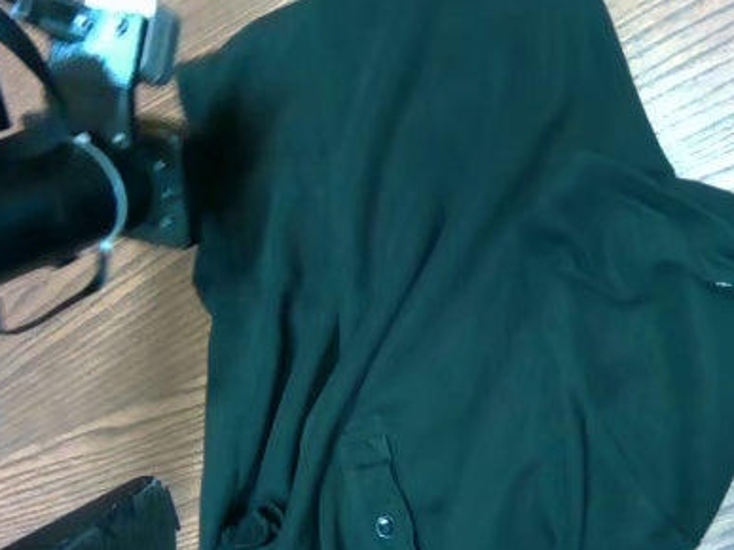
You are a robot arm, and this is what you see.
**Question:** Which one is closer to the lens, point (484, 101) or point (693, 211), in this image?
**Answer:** Point (693, 211).

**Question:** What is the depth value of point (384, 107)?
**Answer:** About 37.4 cm.

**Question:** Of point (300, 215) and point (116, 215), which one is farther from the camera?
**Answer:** Point (300, 215).

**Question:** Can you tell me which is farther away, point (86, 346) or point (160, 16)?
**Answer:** Point (86, 346).

